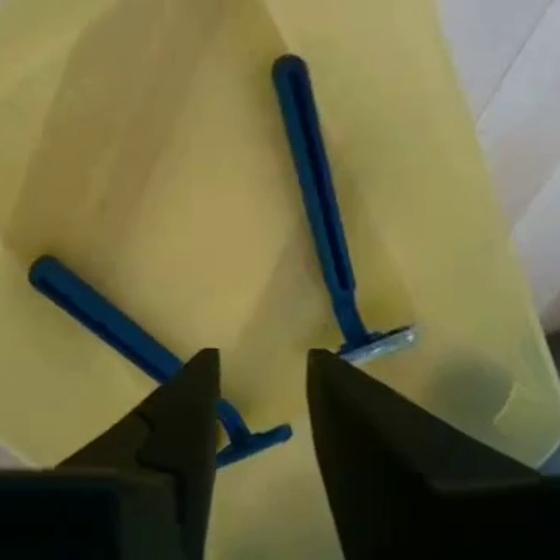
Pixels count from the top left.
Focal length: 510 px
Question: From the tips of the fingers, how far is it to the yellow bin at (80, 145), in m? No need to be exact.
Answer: 0.09

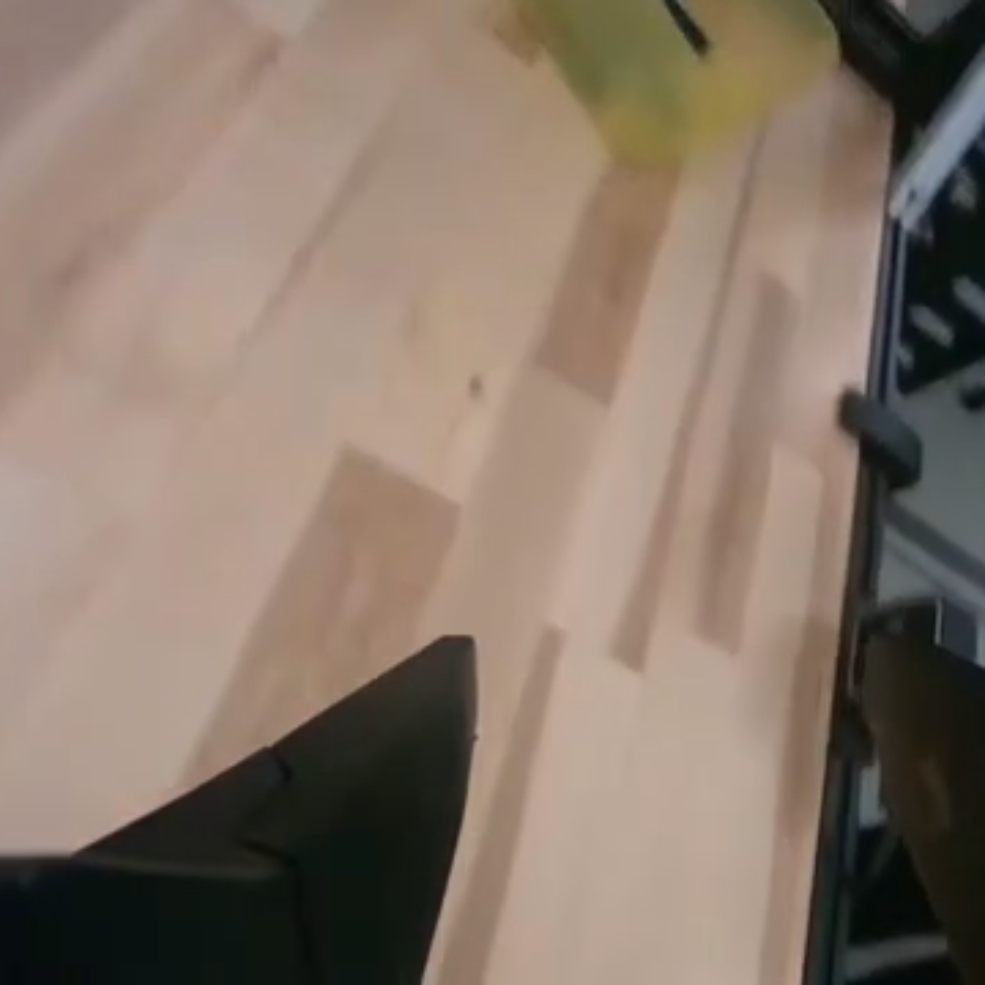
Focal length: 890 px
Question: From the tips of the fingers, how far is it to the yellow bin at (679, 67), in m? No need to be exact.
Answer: 0.36

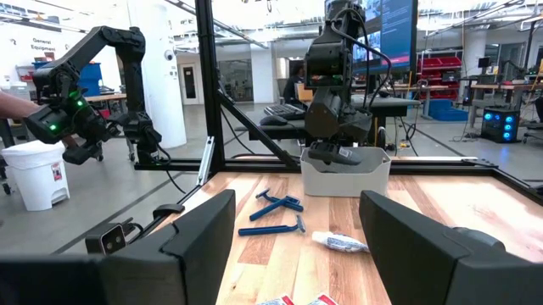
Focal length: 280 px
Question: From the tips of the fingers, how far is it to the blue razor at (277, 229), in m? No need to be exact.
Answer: 0.39

